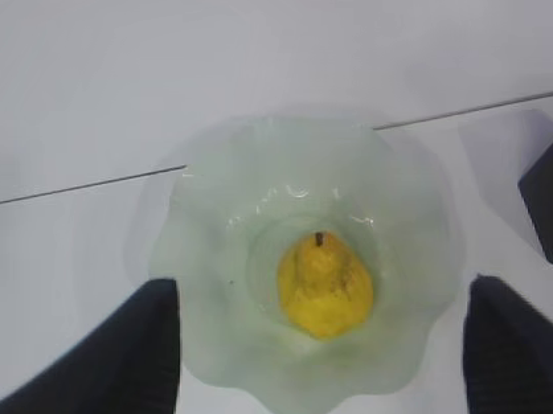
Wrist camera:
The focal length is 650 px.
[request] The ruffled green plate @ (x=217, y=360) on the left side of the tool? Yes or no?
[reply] Yes.
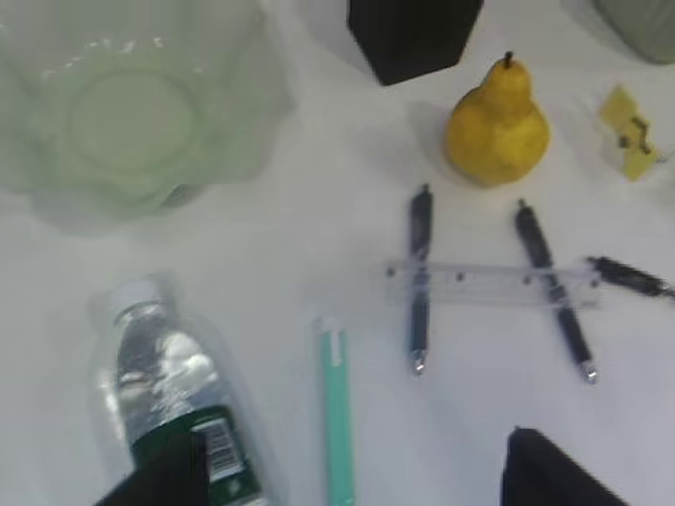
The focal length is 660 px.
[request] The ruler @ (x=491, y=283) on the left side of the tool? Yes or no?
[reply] No.
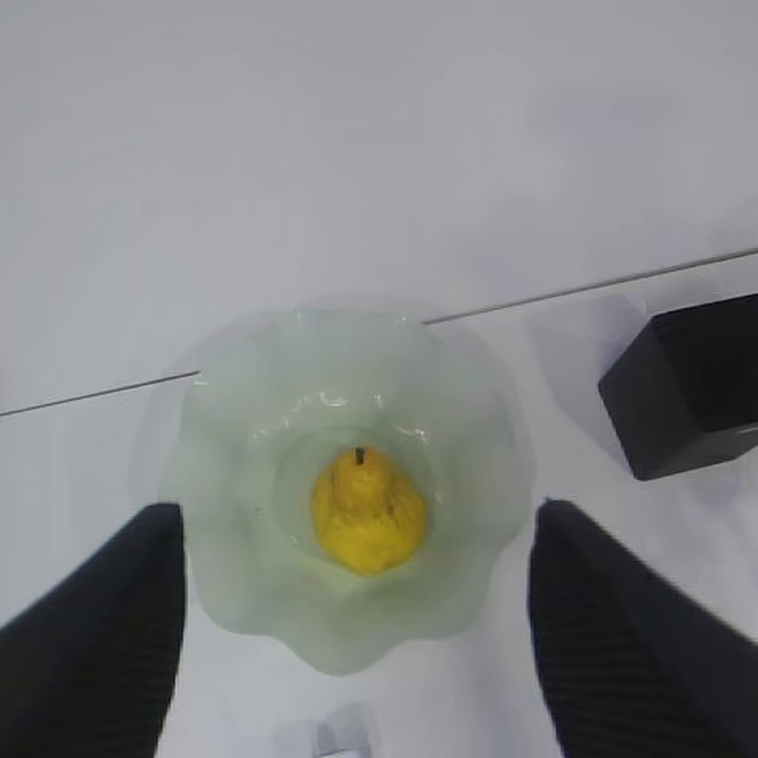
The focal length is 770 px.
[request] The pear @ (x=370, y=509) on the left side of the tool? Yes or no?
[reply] No.
